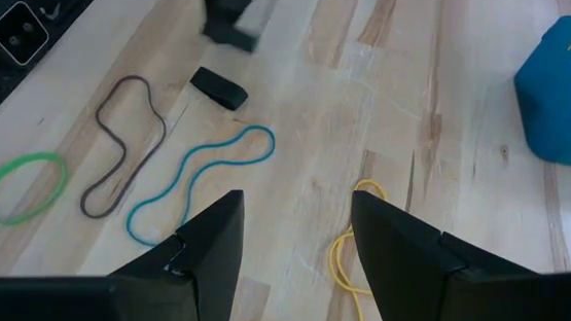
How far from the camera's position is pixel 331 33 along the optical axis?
36.4cm

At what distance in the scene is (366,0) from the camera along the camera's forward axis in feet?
1.293

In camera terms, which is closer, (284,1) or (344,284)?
(344,284)

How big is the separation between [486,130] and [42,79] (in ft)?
1.384

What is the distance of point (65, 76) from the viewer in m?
0.304

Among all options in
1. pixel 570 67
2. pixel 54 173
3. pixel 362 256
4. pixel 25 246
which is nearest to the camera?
pixel 362 256

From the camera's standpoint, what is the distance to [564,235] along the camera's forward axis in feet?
0.940

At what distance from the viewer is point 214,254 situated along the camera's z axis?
0.069 metres

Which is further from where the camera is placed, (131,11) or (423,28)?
(423,28)

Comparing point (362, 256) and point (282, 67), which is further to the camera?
point (282, 67)

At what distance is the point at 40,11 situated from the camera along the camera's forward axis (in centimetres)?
29.6

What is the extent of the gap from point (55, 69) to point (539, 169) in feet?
1.511

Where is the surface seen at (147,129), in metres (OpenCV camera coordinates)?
(-0.121, -0.028, 0.288)

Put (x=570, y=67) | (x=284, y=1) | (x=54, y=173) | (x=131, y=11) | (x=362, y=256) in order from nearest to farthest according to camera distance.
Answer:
(x=362, y=256), (x=54, y=173), (x=570, y=67), (x=131, y=11), (x=284, y=1)

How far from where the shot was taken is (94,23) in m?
0.336

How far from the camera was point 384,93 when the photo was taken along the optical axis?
33.4 centimetres

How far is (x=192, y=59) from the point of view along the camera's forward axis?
12.92 inches

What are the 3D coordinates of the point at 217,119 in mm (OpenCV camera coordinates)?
(-61, -37, 300)

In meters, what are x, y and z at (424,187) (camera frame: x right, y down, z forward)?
(0.119, 0.023, 0.292)

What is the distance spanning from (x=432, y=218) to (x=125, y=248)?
0.242 meters

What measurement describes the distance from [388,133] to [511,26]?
0.235 m

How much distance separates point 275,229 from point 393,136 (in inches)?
5.54

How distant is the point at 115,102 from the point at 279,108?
14.9cm
